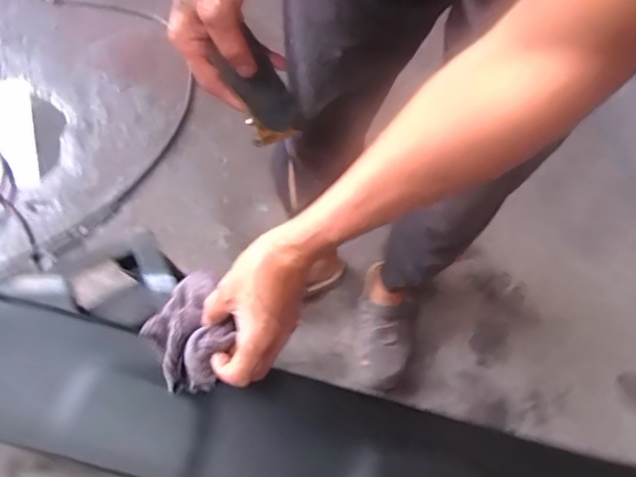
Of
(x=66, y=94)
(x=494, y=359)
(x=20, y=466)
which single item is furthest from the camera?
(x=66, y=94)

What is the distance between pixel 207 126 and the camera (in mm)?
1280

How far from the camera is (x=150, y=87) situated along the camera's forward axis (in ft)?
4.362

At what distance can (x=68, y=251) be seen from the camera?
43.13 inches

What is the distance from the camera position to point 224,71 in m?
0.422

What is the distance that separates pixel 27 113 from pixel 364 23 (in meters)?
1.149

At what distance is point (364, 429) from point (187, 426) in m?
0.173

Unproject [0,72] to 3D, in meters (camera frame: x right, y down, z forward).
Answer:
(-0.842, -0.440, 1.330)

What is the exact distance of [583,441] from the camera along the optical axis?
99.2 cm

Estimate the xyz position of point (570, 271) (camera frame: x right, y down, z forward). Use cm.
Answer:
(64.9, 8.5, 129.2)

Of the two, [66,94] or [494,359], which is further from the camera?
[66,94]

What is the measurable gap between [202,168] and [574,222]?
98.8 centimetres

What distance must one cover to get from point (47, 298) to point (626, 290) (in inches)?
48.57

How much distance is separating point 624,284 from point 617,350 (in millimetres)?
187

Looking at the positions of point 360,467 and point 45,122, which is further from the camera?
point 45,122

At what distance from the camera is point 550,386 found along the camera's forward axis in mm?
1017

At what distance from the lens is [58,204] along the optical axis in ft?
3.828

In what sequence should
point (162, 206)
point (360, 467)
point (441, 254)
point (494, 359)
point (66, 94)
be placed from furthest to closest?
point (66, 94)
point (162, 206)
point (494, 359)
point (441, 254)
point (360, 467)

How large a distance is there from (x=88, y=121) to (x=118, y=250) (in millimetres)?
395

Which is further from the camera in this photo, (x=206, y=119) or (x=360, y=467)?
(x=206, y=119)

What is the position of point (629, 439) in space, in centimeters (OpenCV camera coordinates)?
(60.9, 39.3, 98.0)

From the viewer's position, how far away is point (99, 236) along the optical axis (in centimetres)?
112.1

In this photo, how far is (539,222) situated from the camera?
137.6 centimetres
